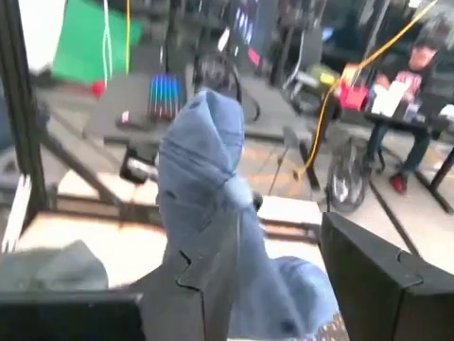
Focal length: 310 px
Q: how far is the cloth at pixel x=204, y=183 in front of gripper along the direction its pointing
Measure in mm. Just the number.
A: 66
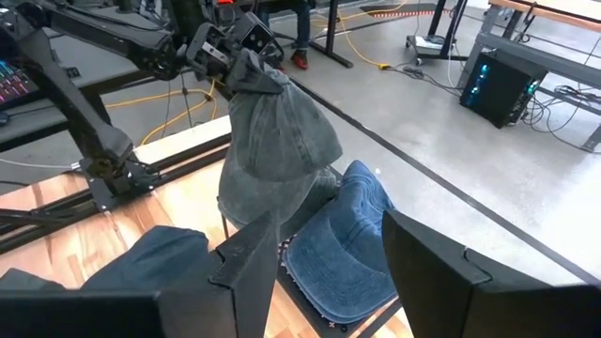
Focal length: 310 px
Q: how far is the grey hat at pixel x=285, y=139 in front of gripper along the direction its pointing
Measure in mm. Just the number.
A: 301
